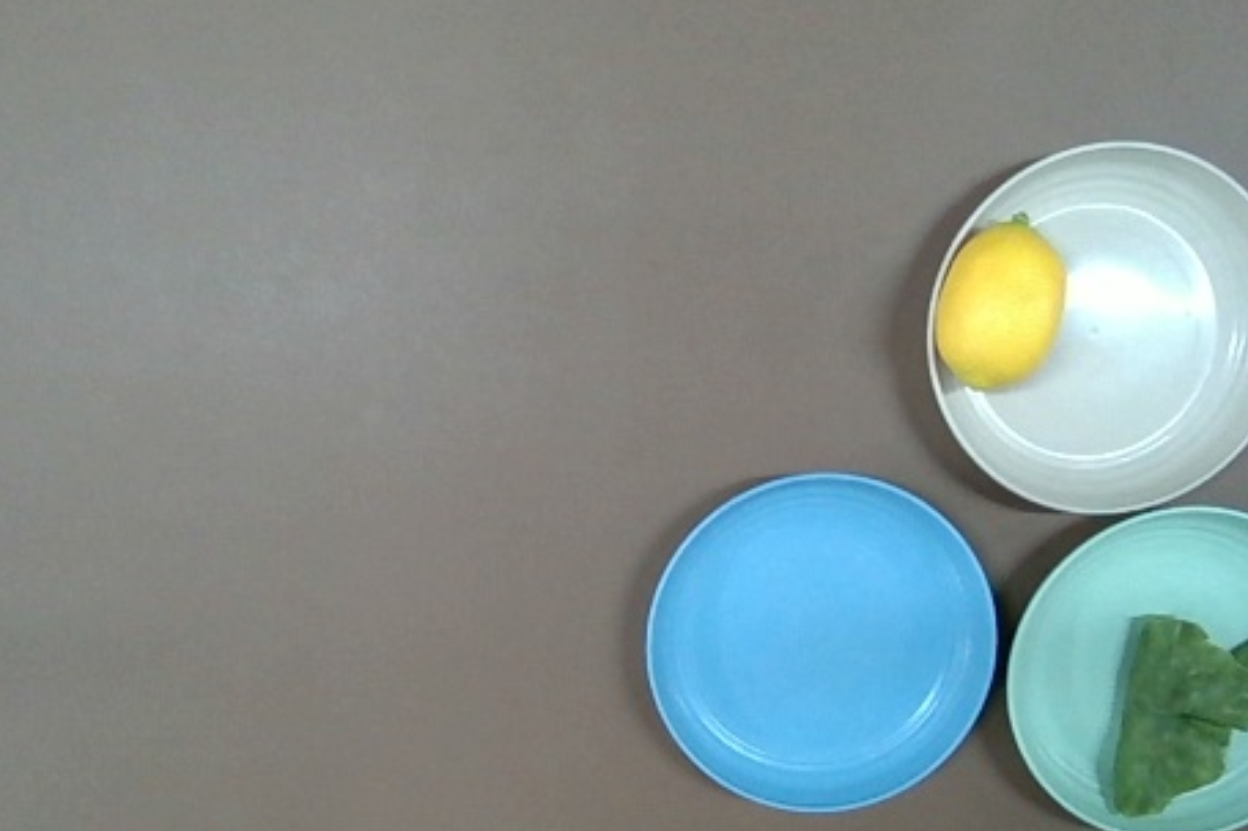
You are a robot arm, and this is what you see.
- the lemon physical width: 7.5 centimetres
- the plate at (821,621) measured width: 19.7 centimetres
